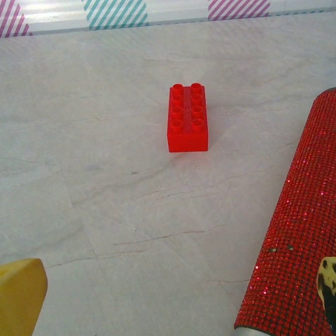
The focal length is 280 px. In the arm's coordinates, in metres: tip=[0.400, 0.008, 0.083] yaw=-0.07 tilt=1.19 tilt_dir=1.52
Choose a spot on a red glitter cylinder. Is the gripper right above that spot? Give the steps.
Red glitter cylinder: pixel (313, 210)
Going straight down, the gripper lands at: (188, 323)
Error right in the image ≈ 0.068 m
Error up in the image ≈ 0.044 m
Image right, in the arm's axes = (cos(yaw), sin(yaw)) = (cos(-0.07), sin(-0.07)) = (0.998, -0.070)
Image up, in the arm's axes = (-sin(yaw), cos(yaw)) = (0.070, 0.998)
Move = error right × image right + error up × image up = 0.068 × (0.998, -0.070) + 0.044 × (0.070, 0.998) = (0.071, 0.039) m
Goal = tip + move = (0.400, 0.008) + (0.071, 0.039) = (0.471, 0.047) m
Distance to move = √(0.071² + 0.039²) = 0.081 m
Lined up (within 0.02 m)? 0.081 ≥ 0.02, so no
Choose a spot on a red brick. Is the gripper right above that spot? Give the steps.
Red brick: pixel (188, 118)
Going straight down, the gripper lands at: (188, 323)
Error right in the image ≈ 0.004 m
Error up in the image ≈ 0.142 m
Image right, in the arm's axes = (cos(yaw), sin(yaw)) = (cos(-0.07), sin(-0.07)) = (0.998, -0.070)
Image up, in the arm's axes = (-sin(yaw), cos(yaw)) = (0.070, 0.998)
Move = error right × image right + error up × image up = 0.004 × (0.998, -0.070) + 0.142 × (0.070, 0.998) = (0.014, 0.141) m
Goal = tip + move = (0.400, 0.008) + (0.014, 0.141) = (0.414, 0.149) m
Distance to move = √(0.014² + 0.141²) = 0.142 m
Lined up (within 0.02 m)? 0.142 ≥ 0.02, so no
